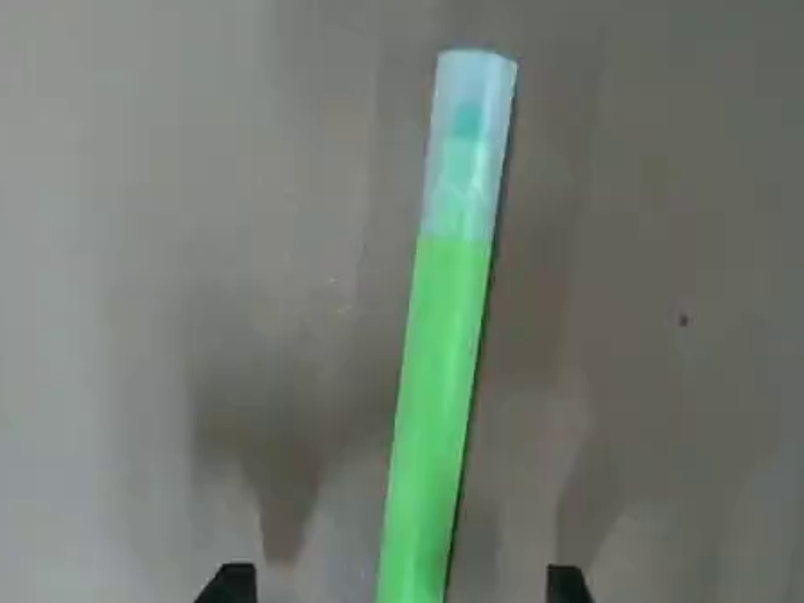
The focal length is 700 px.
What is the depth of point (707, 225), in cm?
14.2
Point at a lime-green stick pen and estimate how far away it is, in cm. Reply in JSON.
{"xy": [476, 81], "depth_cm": 13.1}
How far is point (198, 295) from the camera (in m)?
0.150
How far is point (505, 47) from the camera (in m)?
0.136
